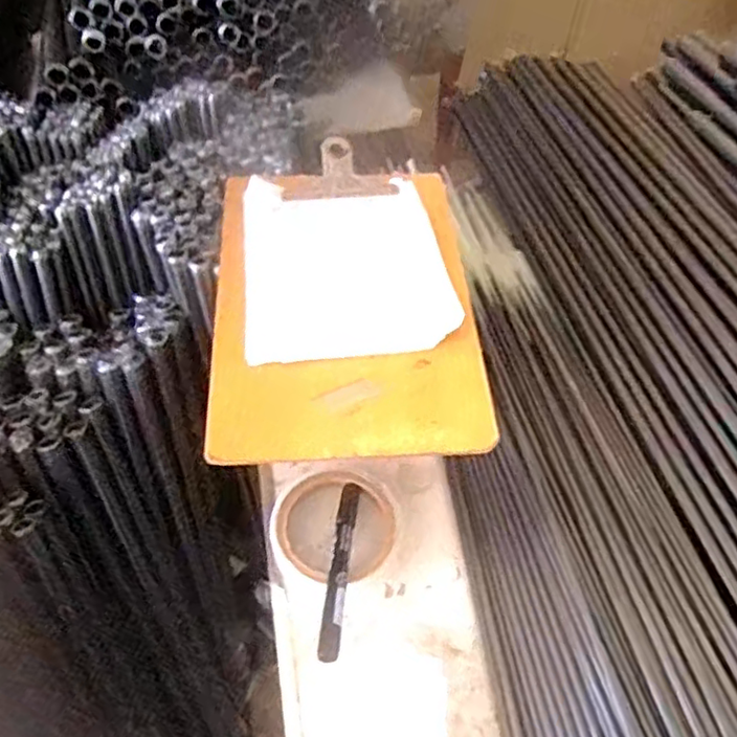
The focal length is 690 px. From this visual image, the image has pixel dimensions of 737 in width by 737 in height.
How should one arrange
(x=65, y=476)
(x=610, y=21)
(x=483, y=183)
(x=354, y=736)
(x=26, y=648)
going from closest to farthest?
(x=354, y=736) < (x=26, y=648) < (x=65, y=476) < (x=483, y=183) < (x=610, y=21)

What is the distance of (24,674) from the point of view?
0.583 m

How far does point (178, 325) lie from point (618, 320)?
43.6cm

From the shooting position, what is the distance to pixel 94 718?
25.87 inches

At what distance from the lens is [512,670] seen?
47.2 cm

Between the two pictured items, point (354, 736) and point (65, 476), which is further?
point (65, 476)

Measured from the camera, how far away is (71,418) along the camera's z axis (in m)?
0.691

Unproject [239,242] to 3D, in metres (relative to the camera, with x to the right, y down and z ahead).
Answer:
(-0.106, -0.103, 0.562)

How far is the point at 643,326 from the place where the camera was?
0.631m

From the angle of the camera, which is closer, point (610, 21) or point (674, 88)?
point (674, 88)

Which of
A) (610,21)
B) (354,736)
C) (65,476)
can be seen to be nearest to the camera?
(354,736)

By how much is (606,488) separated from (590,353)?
5.88 inches

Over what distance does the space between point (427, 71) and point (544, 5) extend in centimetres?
116.7

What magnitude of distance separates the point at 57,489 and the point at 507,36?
178.5 centimetres

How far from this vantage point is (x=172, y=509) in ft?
2.548

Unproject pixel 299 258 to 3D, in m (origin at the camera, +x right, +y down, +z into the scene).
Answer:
(-0.055, -0.089, 0.555)

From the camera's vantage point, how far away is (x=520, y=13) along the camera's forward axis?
6.282 ft

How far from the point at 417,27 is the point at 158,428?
0.615m

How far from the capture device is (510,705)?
46.1cm

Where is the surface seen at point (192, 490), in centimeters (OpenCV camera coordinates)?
(-20.2, 14.0, 79.0)

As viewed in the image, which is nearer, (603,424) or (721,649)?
(721,649)

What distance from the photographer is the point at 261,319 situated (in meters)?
0.511

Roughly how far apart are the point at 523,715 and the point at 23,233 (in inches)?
25.59
